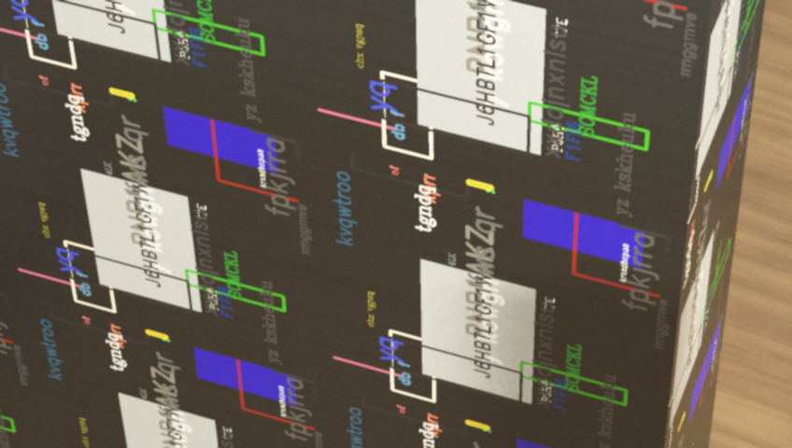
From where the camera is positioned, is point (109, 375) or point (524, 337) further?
point (109, 375)

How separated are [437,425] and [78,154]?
9.6 centimetres

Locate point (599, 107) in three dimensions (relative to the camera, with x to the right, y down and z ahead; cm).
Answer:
(3.6, -2.1, 43.1)

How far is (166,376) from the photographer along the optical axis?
54.1 cm

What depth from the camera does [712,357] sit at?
536mm

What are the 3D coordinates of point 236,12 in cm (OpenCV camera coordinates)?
(-2.9, -3.9, 44.7)

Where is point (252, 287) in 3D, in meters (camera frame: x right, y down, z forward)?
(-0.030, 0.013, 0.506)

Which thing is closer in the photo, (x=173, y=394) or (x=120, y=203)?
(x=120, y=203)

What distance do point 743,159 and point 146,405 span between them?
15.0 centimetres

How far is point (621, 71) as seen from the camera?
0.422 m

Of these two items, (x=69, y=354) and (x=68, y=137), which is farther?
(x=69, y=354)

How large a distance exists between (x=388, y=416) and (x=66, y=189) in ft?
0.278

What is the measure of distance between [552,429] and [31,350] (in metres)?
0.127

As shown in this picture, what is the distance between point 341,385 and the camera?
520 millimetres

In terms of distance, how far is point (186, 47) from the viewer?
0.459 meters

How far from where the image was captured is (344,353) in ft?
1.676

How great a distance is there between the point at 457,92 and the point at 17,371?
0.166 meters

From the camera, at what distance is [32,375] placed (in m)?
0.561

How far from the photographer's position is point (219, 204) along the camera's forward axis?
0.490 metres

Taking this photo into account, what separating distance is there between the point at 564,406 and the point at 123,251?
99mm

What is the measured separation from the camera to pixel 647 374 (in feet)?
1.575
